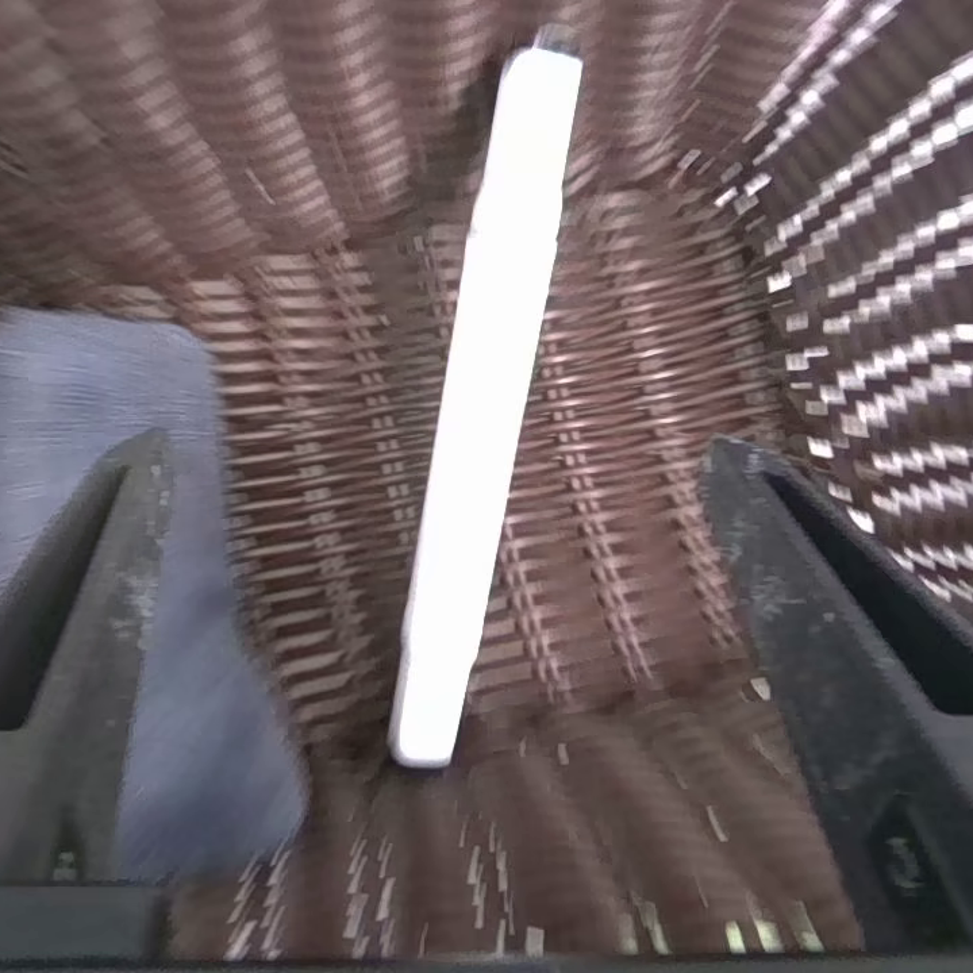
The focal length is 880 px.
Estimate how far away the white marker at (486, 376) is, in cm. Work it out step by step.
Actual size ≈ 15.7 cm
Endpoints: (411, 766), (549, 50)
Apparent size = √((549 − 411)² + (766 − 50)²) = 729 px
Distance from the camera = focal length × actual size ÷ apparent size = 880 × 15.7 ÷ 729 = 19.0 cm
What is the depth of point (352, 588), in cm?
22.5
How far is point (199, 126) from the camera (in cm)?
18.7
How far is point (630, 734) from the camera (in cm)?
20.2
